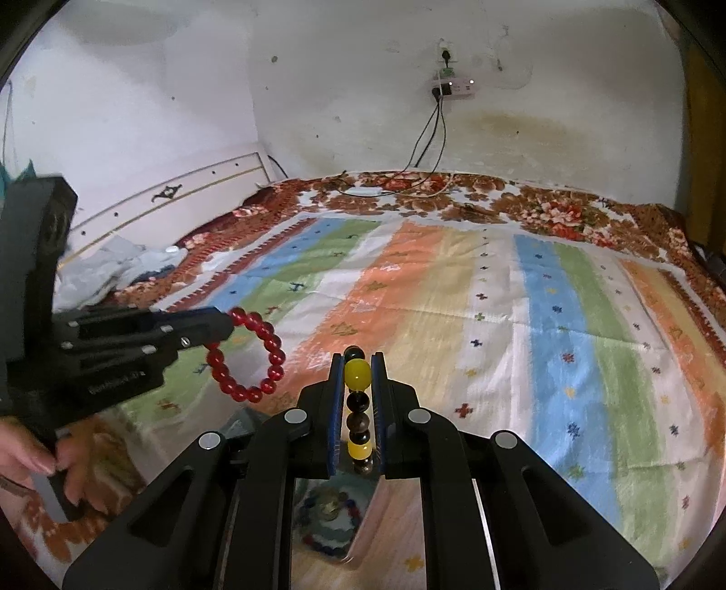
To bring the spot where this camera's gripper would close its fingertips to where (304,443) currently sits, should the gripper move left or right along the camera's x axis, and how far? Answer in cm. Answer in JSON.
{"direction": "left", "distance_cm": 1.7}

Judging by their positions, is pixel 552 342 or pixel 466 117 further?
pixel 466 117

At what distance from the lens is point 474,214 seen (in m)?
0.794

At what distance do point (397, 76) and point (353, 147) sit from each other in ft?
1.266

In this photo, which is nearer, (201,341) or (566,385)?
(201,341)

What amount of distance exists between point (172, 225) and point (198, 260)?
343 millimetres

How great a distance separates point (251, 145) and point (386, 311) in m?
1.232

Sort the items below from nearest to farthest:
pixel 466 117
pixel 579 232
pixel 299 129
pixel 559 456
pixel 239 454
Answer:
pixel 239 454 → pixel 559 456 → pixel 579 232 → pixel 466 117 → pixel 299 129

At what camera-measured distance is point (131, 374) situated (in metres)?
0.091

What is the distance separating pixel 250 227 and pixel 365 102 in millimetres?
703

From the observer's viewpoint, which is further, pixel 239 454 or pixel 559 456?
pixel 559 456

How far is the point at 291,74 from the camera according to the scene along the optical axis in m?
0.979

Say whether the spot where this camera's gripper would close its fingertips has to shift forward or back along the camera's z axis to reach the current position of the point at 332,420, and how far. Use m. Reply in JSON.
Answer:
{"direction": "back", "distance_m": 0.051}

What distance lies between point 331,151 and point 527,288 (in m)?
1.062

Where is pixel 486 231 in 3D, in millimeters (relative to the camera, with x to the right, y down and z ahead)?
(336, -177, 688)

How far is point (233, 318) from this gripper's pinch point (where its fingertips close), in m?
0.097

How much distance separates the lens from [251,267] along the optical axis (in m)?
0.632

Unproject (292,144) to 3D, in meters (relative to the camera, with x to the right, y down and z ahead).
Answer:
(-0.341, -0.750, 1.199)

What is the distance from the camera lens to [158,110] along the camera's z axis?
689 millimetres

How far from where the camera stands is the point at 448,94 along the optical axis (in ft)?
2.544

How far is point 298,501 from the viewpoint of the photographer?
0.196m

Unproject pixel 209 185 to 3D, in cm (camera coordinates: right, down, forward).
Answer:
(-65.4, -47.6, 99.7)

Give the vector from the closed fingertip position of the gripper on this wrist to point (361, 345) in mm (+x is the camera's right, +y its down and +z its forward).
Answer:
(-2, 30, 251)

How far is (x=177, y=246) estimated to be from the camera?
783 mm

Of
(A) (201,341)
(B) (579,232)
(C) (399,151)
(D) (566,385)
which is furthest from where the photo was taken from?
(C) (399,151)

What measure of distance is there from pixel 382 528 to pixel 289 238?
739mm

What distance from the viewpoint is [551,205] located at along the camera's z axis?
30.09 inches
